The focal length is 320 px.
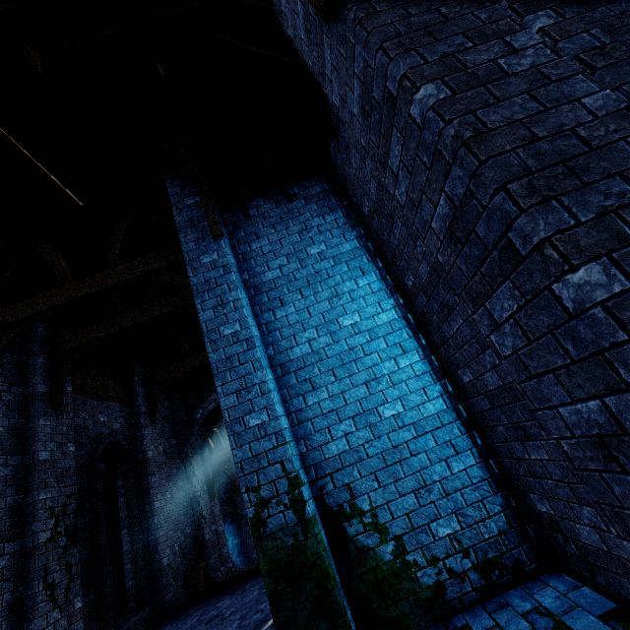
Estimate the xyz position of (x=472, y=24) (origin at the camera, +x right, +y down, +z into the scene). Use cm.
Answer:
(116, -216, 233)

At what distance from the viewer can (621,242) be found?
1.53 meters

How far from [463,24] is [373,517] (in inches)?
203

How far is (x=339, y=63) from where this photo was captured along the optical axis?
309 centimetres

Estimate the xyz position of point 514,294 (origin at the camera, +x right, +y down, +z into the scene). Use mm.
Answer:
(1222, -124, 1932)

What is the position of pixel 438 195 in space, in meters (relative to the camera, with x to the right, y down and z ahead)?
(0.90, -0.88, 2.31)

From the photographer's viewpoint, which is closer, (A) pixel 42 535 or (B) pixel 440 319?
(B) pixel 440 319

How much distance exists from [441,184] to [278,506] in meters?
4.06

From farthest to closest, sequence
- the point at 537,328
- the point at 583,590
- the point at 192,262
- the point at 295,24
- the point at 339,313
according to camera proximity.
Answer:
the point at 192,262
the point at 339,313
the point at 295,24
the point at 583,590
the point at 537,328

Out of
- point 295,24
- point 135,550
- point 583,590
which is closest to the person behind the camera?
point 583,590

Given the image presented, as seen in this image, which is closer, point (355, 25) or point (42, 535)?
point (355, 25)

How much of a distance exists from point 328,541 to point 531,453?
268 cm

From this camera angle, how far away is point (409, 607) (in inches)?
147

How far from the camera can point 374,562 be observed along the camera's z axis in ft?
12.9

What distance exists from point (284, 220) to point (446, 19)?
416cm

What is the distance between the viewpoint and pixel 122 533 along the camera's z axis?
833cm

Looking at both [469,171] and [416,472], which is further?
[416,472]

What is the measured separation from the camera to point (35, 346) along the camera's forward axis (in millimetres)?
7457

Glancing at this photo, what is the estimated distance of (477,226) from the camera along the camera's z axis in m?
2.02

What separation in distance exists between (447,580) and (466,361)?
264 cm

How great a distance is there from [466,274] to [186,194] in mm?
5855

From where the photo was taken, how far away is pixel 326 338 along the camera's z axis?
17.0ft

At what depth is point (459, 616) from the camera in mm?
3674
